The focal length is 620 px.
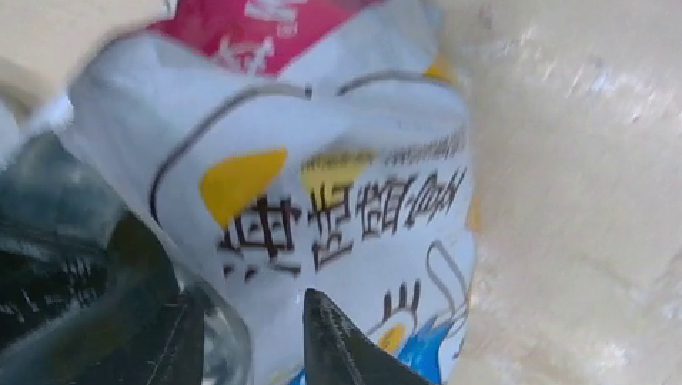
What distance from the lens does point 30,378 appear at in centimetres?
13.2

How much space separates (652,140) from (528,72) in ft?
0.253

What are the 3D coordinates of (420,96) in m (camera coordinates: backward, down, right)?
(-0.223, -0.033, 0.027)

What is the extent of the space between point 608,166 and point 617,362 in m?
0.124

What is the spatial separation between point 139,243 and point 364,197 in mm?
77

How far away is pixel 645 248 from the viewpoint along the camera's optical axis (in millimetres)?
382

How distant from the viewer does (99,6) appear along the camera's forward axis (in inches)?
16.26

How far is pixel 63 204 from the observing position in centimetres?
12.6

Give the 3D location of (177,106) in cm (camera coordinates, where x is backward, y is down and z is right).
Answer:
(-13.1, -1.9, -3.5)

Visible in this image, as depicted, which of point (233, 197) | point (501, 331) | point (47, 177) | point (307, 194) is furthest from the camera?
point (501, 331)

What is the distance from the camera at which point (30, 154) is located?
0.365 feet

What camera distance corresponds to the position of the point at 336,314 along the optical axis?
0.127 m

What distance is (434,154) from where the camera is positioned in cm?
22.9

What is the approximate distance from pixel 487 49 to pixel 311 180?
0.779ft

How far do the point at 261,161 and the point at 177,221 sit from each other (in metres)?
0.027

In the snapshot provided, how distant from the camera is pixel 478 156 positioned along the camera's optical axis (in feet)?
1.274

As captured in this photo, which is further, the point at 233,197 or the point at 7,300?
the point at 233,197

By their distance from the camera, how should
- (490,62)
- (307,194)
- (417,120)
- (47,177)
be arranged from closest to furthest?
(47,177)
(307,194)
(417,120)
(490,62)

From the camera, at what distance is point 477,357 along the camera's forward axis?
41.5cm

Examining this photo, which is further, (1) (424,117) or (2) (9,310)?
(1) (424,117)

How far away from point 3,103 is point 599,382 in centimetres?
44.7

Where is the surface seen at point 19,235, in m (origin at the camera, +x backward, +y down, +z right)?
(-0.118, 0.009, -0.065)

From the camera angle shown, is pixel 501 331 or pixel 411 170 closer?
pixel 411 170
